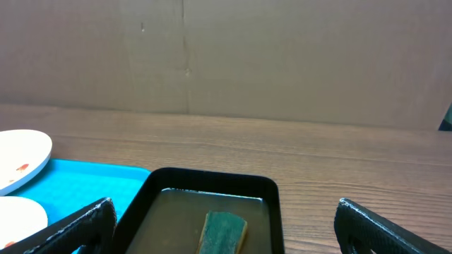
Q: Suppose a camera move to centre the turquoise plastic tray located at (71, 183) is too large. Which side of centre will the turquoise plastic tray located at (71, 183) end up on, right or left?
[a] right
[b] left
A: a
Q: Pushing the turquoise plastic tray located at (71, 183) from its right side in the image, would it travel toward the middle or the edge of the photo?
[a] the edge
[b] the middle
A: a
